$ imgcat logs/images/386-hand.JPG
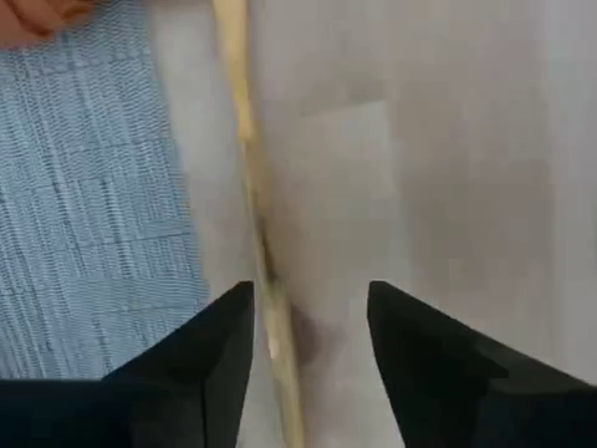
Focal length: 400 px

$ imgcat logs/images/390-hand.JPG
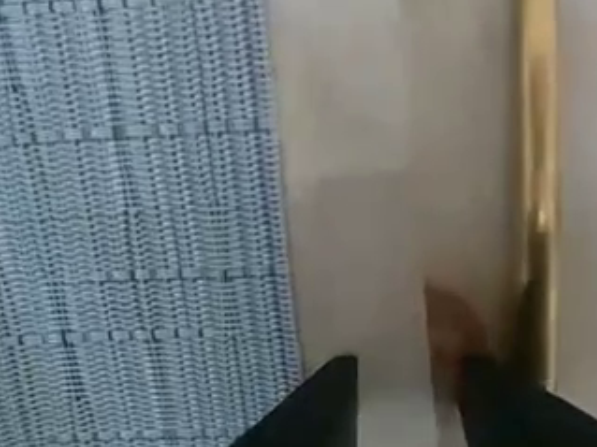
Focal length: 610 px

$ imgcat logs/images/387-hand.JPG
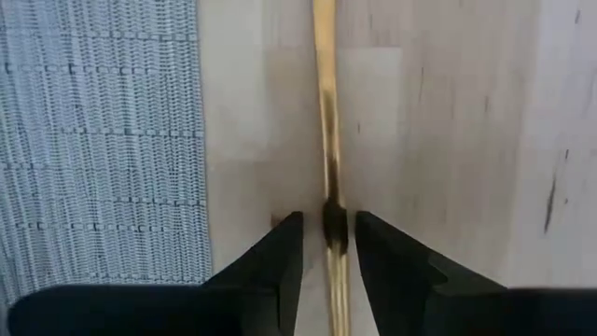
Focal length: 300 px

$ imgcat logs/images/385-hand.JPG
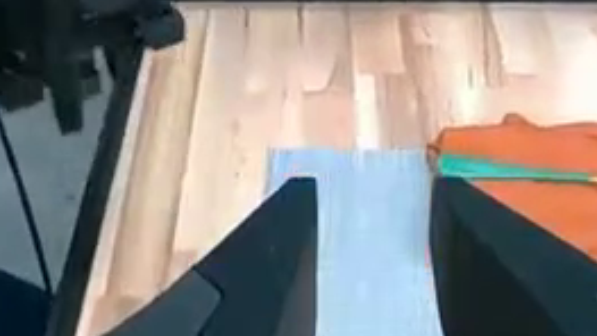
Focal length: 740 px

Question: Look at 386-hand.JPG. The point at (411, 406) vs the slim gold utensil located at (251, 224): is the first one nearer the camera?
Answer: yes

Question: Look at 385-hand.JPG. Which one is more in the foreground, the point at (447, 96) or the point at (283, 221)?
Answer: the point at (283, 221)

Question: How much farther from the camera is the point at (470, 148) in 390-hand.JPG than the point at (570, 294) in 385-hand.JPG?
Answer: 2.7 centimeters

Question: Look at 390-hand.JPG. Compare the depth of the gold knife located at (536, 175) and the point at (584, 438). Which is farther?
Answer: the gold knife located at (536, 175)

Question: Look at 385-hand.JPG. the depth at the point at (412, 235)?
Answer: 53.0 centimeters

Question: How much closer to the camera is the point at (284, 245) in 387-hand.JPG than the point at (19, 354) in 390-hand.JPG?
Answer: 3.7 centimeters

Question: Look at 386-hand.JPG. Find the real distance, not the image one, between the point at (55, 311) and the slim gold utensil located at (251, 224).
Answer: 7.7 centimeters

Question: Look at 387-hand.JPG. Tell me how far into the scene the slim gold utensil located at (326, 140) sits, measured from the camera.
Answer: 10.3 centimeters

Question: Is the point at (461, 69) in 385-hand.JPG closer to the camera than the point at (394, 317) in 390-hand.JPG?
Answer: no

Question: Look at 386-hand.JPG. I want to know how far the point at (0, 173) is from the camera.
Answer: 12.5 centimeters

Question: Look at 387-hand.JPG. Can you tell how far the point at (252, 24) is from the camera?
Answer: 9.5 centimeters

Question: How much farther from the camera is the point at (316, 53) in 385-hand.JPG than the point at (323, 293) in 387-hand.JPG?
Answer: 53.2 centimeters

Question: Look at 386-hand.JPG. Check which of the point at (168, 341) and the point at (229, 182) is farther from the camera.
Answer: the point at (229, 182)

